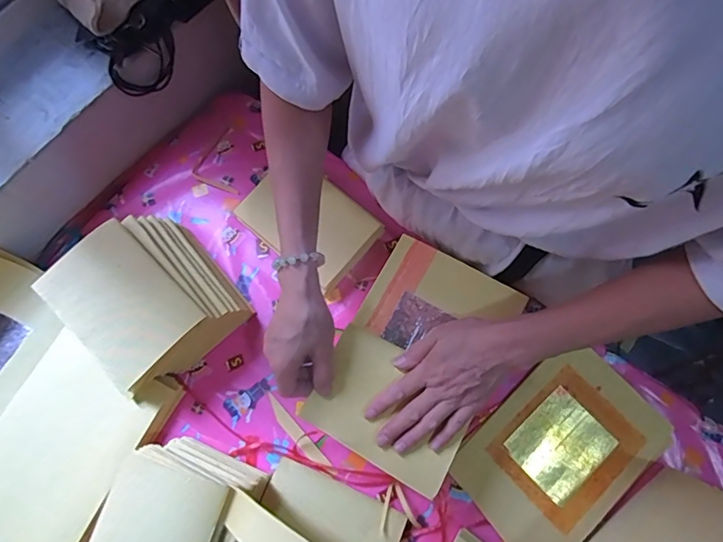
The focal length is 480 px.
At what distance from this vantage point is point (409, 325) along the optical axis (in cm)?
53.2

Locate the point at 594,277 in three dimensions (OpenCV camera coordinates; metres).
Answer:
(0.252, 0.006, 0.501)

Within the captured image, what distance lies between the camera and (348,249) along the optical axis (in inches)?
23.98

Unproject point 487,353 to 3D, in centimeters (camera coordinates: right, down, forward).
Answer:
(12.2, 7.9, 45.5)

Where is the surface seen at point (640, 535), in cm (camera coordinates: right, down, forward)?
(29.1, 27.4, 49.3)

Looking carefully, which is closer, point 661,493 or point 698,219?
point 698,219

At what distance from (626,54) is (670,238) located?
190 millimetres

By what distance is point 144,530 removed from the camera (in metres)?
0.483

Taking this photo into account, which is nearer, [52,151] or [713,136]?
[713,136]

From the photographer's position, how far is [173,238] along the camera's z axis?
0.591 m

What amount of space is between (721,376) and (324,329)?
1274 millimetres

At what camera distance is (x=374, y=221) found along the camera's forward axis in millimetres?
610

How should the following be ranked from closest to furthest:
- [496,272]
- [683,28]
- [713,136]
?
1. [683,28]
2. [713,136]
3. [496,272]

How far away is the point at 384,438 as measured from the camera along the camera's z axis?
0.488 metres

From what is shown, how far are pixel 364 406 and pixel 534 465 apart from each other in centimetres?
22.6

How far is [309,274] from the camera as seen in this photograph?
0.450m

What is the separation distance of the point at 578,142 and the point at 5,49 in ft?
2.115

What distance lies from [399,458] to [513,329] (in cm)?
17.7

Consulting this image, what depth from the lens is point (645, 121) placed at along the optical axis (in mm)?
216

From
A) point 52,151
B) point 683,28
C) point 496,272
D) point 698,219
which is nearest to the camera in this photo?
point 683,28

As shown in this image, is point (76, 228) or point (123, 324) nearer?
point (123, 324)

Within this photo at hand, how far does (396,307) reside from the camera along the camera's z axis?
53.7cm

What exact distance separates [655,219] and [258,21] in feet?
1.105
